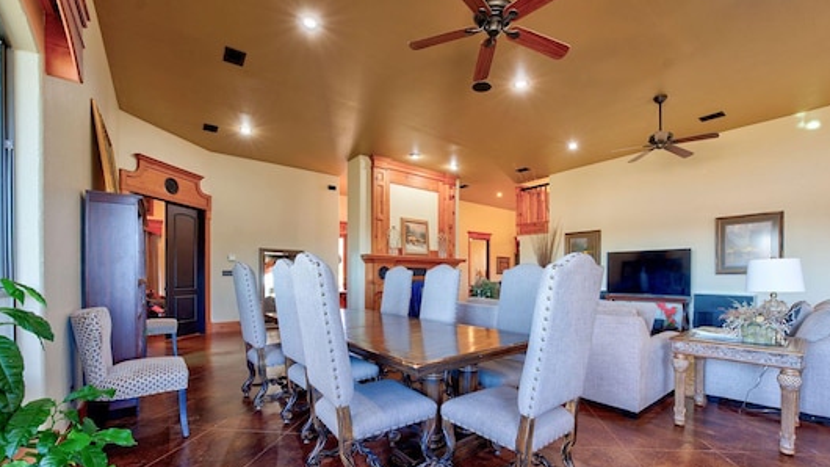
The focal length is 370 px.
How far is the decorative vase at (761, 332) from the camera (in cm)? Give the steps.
Opposite edges: (740, 330), (777, 336)
Physical span ≈ 25.2 cm
Span in pixels = √((777 − 740)² + (336 − 330)²) = 37 px
Depth = focal length × physical span ÷ span in pixels = 370 × 25.2 ÷ 37 = 252.0 cm
